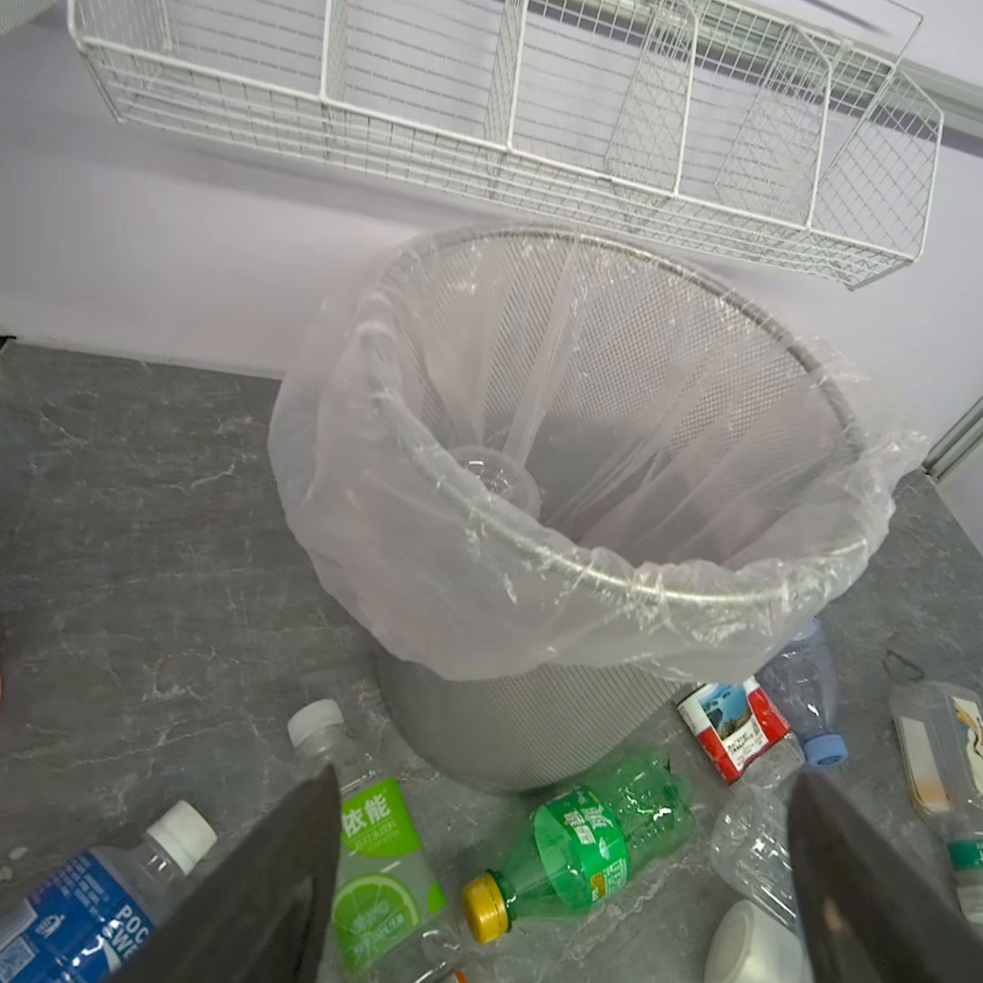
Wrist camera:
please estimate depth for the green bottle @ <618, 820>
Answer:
approximately 0.370 m
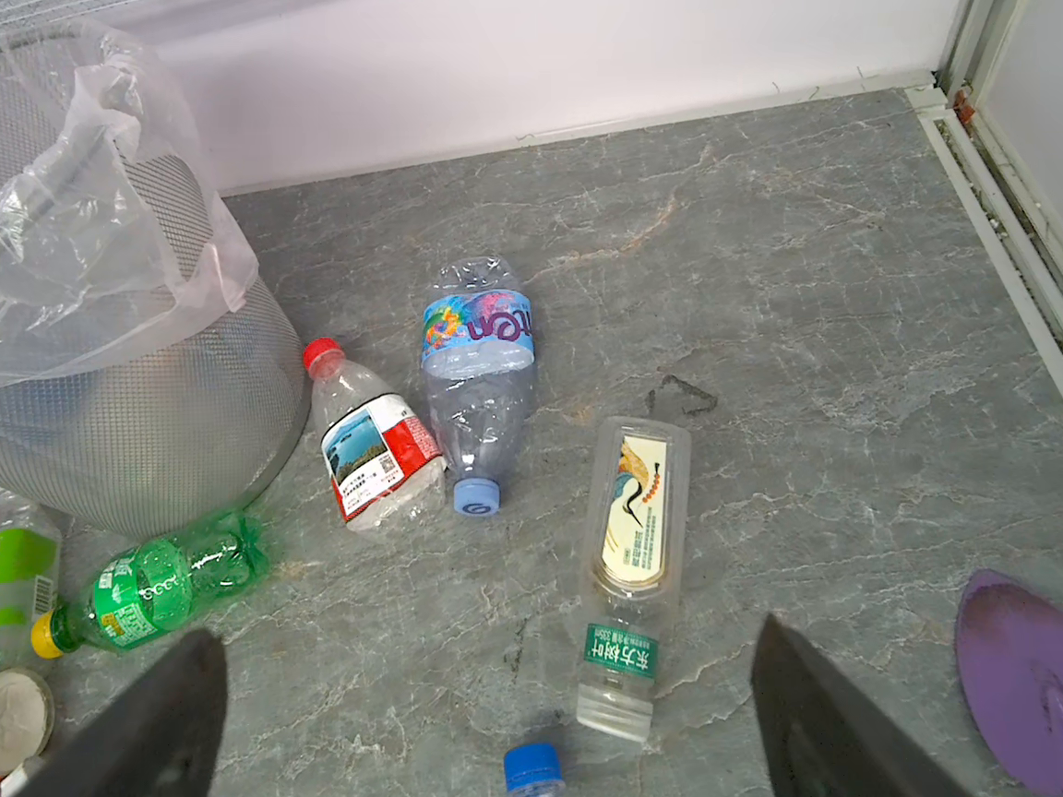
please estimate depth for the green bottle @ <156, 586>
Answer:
approximately 0.418 m
